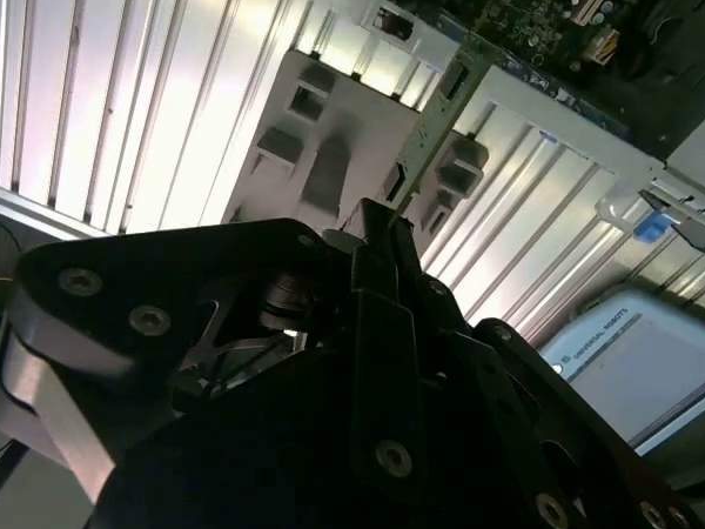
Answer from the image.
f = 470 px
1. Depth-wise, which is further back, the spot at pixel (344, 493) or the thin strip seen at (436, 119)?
The thin strip seen at (436, 119)
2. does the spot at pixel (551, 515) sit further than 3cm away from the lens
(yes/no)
Yes
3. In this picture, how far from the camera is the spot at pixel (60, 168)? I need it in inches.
19.0in
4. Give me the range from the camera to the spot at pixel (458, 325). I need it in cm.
11.5cm
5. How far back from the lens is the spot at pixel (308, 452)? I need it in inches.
2.6in
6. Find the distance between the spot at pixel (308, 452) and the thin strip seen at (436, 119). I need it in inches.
4.9in
